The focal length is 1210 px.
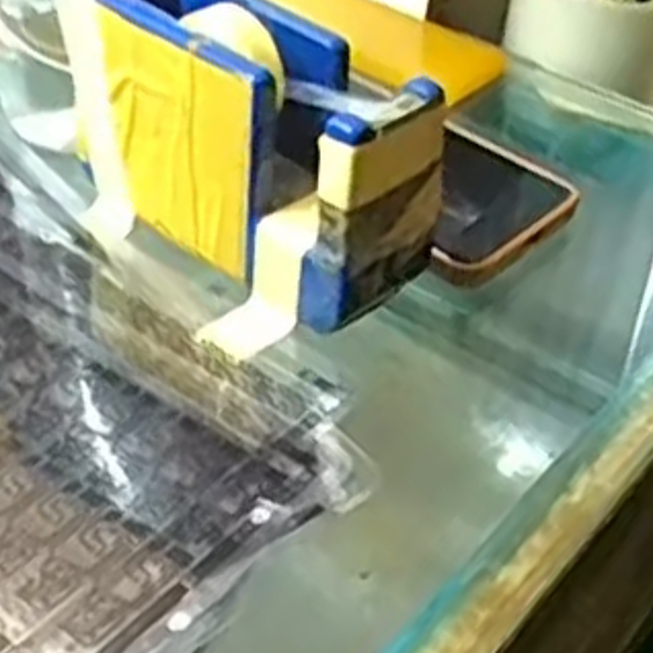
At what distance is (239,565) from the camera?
1.060ft

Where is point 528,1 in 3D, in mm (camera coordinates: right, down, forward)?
(97, -156, 582)

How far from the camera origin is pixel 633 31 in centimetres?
56.4

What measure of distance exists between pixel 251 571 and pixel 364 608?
0.224 metres

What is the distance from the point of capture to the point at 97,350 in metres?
0.389

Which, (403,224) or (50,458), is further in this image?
(403,224)

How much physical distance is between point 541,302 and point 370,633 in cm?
25.0

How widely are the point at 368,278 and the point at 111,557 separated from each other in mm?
127

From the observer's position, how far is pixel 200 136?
402mm

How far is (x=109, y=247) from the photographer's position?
43.6 cm

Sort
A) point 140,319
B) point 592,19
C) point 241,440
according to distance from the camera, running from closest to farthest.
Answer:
1. point 241,440
2. point 140,319
3. point 592,19

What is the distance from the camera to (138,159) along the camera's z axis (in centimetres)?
43.0

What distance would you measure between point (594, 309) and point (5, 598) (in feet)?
1.481

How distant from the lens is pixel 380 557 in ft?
1.809

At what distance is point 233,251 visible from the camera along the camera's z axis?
41.6cm

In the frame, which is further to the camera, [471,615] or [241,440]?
[241,440]

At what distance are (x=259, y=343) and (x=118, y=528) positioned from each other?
3.49 inches

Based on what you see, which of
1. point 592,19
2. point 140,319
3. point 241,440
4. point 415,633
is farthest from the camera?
point 592,19

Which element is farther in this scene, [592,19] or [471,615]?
[592,19]

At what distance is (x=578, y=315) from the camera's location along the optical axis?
0.695 m

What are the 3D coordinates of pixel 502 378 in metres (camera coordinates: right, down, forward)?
(0.094, 0.028, 0.647)

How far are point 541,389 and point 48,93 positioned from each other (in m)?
0.310

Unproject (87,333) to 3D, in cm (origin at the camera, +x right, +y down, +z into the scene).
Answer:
(-7.7, 0.2, 39.6)
